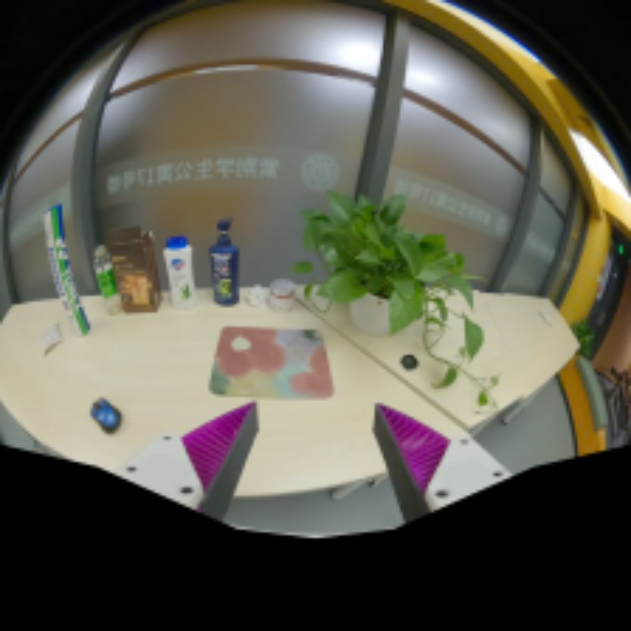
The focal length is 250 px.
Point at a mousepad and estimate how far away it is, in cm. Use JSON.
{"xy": [269, 359], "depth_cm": 54.1}
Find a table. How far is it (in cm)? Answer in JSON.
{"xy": [170, 423], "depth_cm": 36.5}
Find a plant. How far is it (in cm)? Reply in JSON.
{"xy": [395, 269], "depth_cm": 53.5}
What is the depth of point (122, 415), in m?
0.339
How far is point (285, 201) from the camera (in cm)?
71.7
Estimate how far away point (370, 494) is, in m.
0.938
